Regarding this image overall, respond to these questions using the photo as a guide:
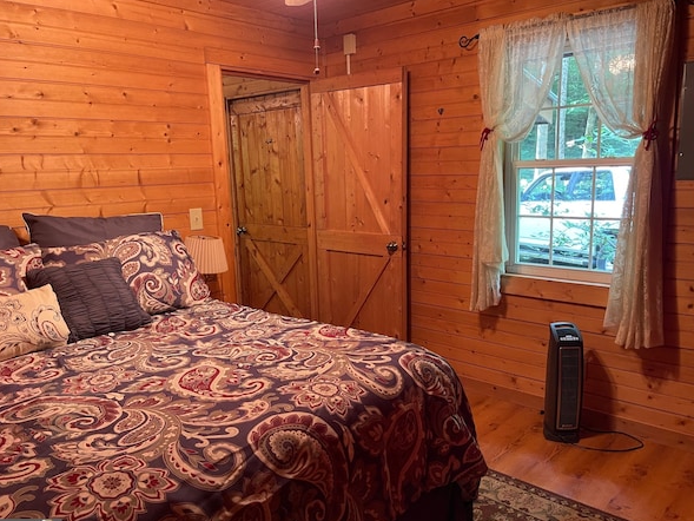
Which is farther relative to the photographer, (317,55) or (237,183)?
(237,183)

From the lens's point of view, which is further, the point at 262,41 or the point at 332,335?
the point at 262,41

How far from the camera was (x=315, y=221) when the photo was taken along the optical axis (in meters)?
4.09

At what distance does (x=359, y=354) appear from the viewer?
1.87 metres

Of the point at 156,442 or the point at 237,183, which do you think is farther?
the point at 237,183

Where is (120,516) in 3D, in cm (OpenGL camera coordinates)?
(-44, -50, -106)

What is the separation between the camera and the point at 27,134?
2.63 meters

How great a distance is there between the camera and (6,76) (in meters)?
2.55

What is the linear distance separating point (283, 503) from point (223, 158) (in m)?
2.53

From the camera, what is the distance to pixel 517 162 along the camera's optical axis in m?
3.19

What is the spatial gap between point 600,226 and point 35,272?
2745mm

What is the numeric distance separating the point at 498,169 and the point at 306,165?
1513 mm

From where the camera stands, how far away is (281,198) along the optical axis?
4.60m

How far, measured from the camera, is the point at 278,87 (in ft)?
14.4

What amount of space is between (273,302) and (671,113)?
11.0 feet

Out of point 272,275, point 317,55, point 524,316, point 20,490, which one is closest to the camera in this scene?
point 20,490

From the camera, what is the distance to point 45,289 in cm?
210

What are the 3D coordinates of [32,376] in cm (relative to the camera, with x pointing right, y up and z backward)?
(-103, -38, -179)

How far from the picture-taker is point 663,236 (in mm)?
2637

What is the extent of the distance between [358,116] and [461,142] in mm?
763

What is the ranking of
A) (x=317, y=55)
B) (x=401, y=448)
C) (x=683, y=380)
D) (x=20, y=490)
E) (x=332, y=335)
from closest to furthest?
1. (x=20, y=490)
2. (x=401, y=448)
3. (x=332, y=335)
4. (x=683, y=380)
5. (x=317, y=55)

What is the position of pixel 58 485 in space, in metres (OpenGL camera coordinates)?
(-0.60, -0.47, -1.14)

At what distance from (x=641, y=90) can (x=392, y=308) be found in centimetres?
194
